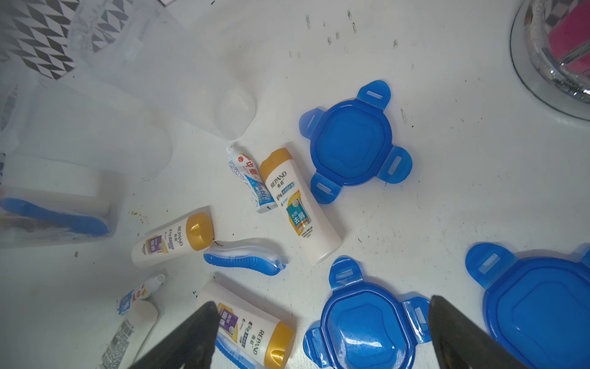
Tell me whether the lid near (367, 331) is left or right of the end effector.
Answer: right
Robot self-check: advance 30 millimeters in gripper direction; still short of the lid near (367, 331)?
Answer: Yes
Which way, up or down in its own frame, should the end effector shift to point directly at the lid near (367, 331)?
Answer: Down
